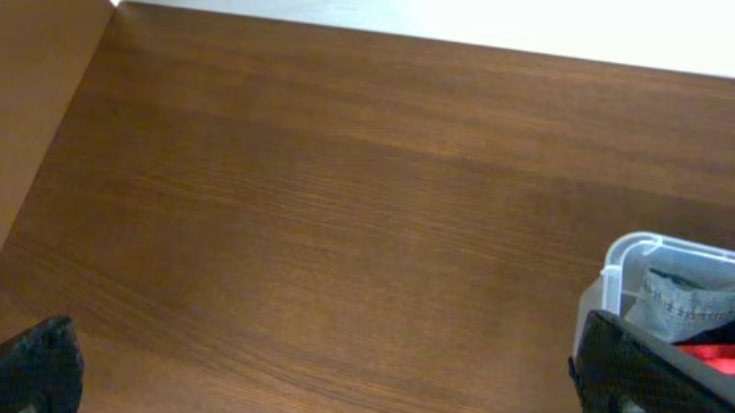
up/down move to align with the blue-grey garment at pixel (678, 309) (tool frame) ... down: 0.199 m
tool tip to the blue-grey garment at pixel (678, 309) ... 0.398 m
